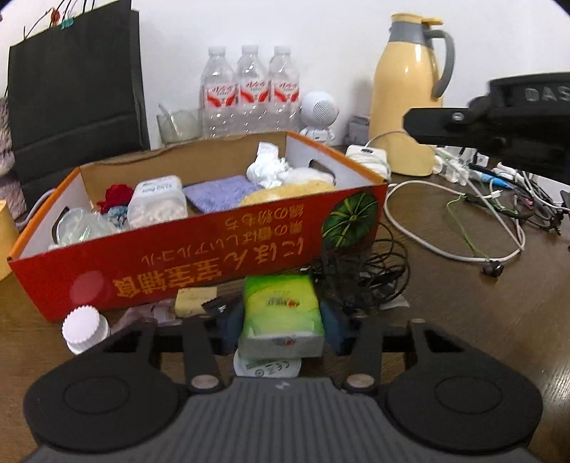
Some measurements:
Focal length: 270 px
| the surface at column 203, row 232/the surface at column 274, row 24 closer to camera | the surface at column 203, row 232 |
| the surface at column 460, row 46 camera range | 20.8 inches |
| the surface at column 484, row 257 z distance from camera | 9.5 inches |
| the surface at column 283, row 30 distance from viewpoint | 16.4 inches |
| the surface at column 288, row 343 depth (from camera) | 5.5 inches |
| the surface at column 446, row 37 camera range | 10.8 inches |
